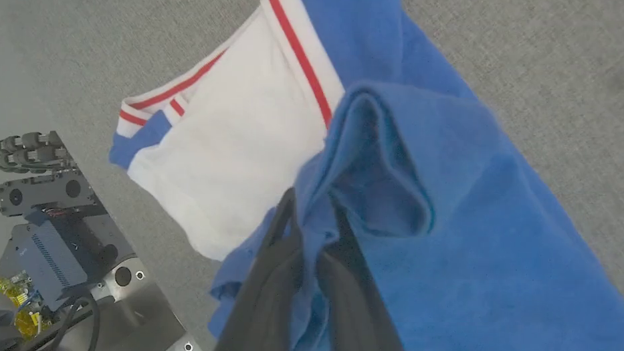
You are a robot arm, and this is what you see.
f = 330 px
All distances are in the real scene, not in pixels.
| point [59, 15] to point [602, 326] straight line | 36.0 centimetres. |
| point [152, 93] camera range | 19.4 centimetres. |
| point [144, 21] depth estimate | 19.3 centimetres. |
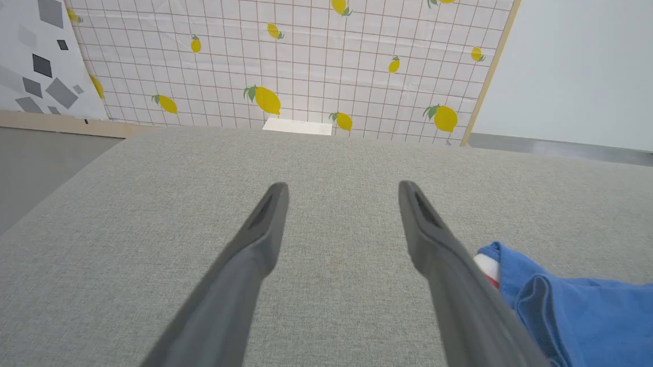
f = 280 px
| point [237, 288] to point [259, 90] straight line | 91.0 centimetres. |
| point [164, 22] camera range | 77.8 centimetres. |
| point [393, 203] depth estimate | 30.4 centimetres. |
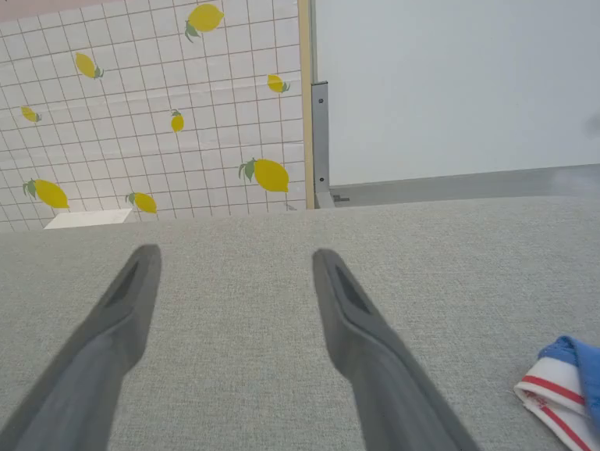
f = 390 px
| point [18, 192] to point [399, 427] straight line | 116.5 centimetres. |
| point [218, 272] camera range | 33.6 centimetres. |
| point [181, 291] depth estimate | 31.2 centimetres. |
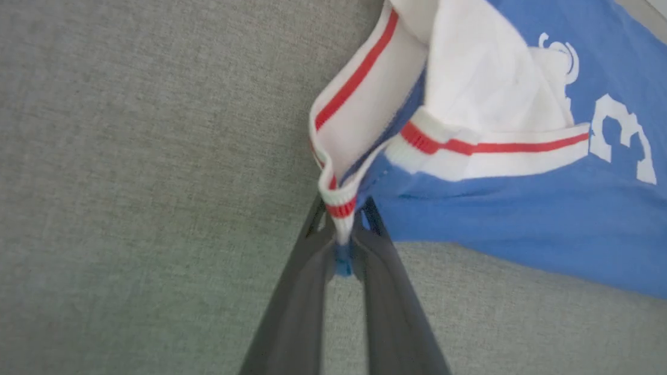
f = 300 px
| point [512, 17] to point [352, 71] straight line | 12.7 centimetres. |
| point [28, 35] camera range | 10.1 centimetres. |
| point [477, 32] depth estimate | 10.8 centimetres. |
